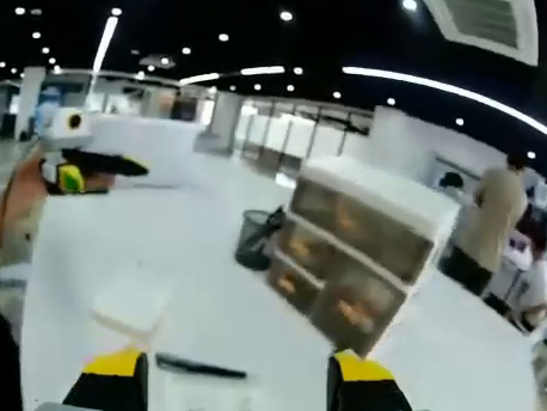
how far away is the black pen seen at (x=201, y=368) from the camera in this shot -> about 223 mm
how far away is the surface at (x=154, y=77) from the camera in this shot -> about 4562 mm
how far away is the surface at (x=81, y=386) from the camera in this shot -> about 51 mm
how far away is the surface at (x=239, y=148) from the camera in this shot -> about 5579 mm
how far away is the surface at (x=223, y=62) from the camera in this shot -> about 4569 mm
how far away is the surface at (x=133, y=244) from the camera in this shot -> about 427 mm
